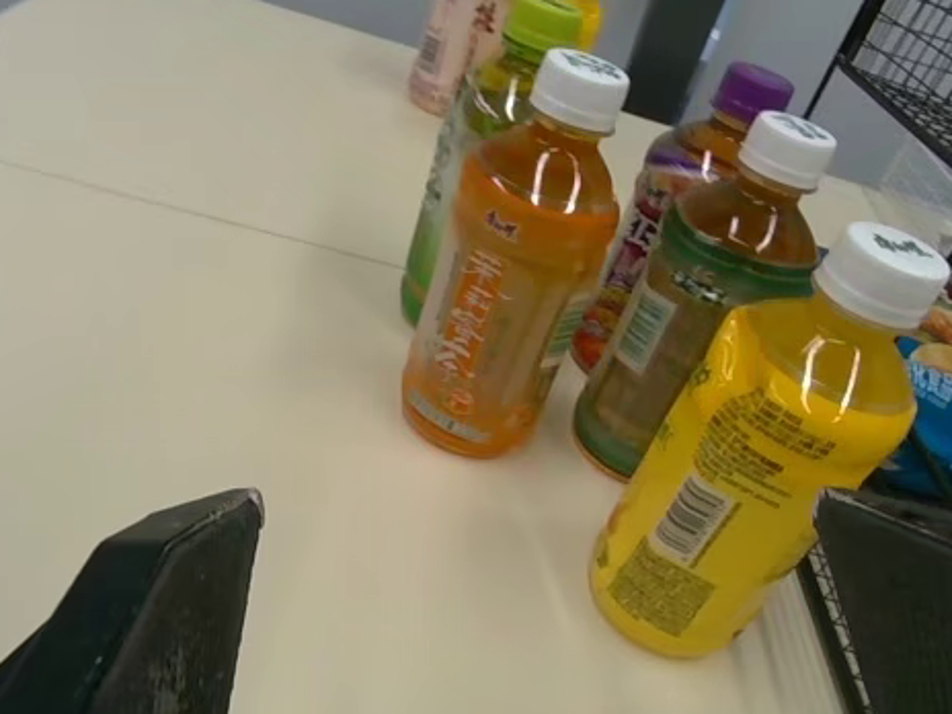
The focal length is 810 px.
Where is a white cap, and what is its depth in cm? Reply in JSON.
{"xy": [885, 275], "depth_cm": 20.8}
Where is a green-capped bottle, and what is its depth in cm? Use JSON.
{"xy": [493, 101], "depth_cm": 32.8}
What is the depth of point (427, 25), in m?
0.59
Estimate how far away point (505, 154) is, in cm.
27.4
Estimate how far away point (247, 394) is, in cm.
33.6
